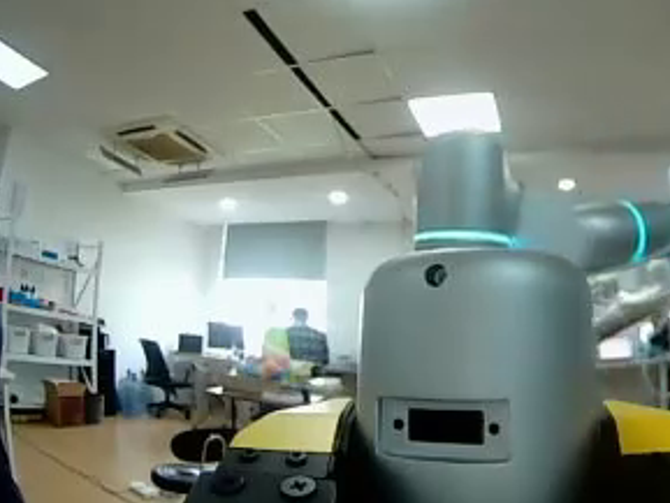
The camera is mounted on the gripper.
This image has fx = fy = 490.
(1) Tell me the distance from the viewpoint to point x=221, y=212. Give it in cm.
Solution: ~578.2cm.
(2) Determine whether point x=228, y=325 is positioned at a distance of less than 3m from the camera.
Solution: No.
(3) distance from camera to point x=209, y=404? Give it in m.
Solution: ~4.946m.
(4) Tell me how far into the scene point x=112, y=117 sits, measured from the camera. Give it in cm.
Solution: ~380.1cm.
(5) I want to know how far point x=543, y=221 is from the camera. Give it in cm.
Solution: ~51.4cm.
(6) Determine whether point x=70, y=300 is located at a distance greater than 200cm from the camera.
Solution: Yes.
